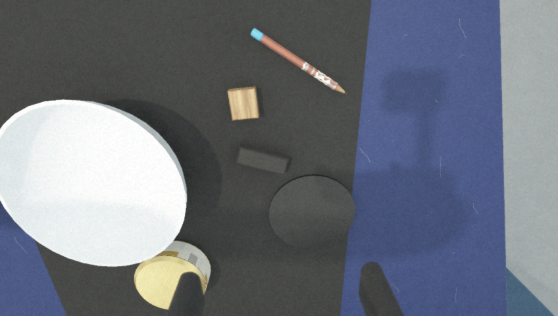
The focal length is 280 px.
**Camera distance of the coaster at [312, 211]?**
33.1 cm.

**Would you say the can at [168, 271] lies more than 70 cm from where the camera is?**
No.

**How far into the scene is the block at [243, 103], counting from the camera?**
27.1 cm.

**Now determine: the bowl at [91, 182] or the pencil at [296, 60], which is farther from the camera?**
The bowl.

**Give me the depth of the point at [237, 58].**
26.9 cm.

**Give the depth of the point at [389, 126] relative to the camera.**
29.7 cm.

**distance camera the point at [206, 243]**
35.3 cm.

**Estimate depth: the point at [174, 254].**
32.5 cm.

